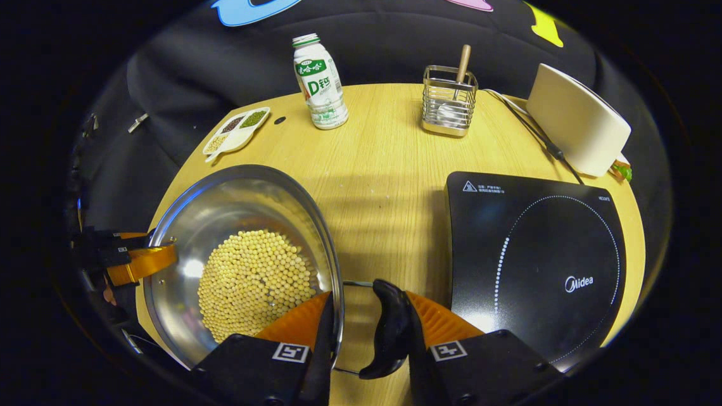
How far from the camera would you say the point at (260, 106) is (inches)? Number only. Answer: 18.9
Depth estimate for the point at (432, 105), please. Measure in inches. Number only. Answer: 9.8
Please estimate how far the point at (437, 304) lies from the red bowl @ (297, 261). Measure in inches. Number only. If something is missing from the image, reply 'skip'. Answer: skip
At which pixel can you see the pot, and how far away, in inches? If something is missing from the image, reply 'skip'. Answer: (245, 258), 7.7 inches
